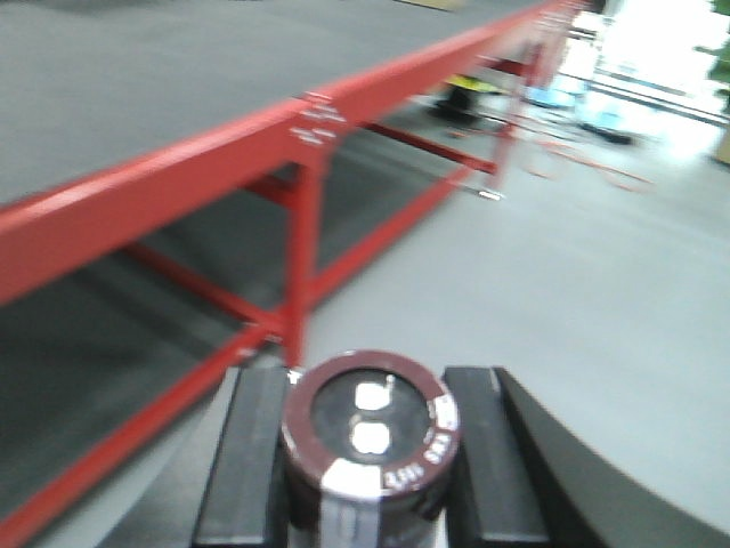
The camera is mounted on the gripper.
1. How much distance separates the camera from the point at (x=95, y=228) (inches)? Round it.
25
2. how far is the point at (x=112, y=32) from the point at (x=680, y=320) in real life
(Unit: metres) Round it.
1.82
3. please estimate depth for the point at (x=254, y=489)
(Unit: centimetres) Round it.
9
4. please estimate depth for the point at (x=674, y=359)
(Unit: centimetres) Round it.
169
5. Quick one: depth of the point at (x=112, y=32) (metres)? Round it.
1.24
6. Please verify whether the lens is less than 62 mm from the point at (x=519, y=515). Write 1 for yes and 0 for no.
0
